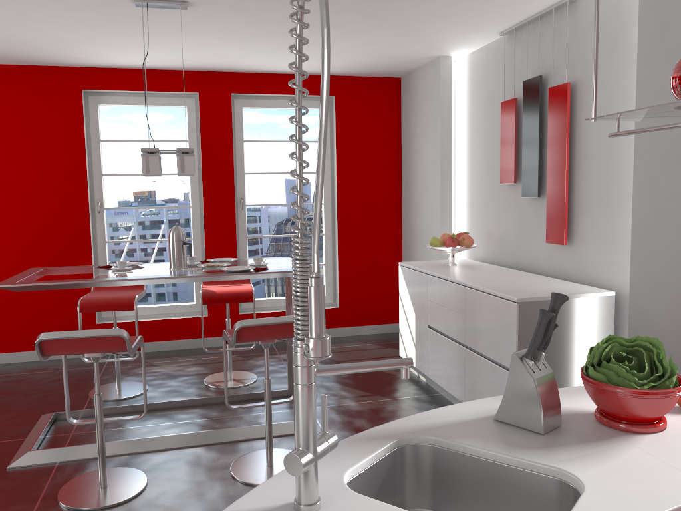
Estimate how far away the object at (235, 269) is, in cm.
352.3
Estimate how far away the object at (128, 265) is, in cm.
385.0
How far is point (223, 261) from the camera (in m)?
4.00
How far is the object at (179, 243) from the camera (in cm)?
366.0
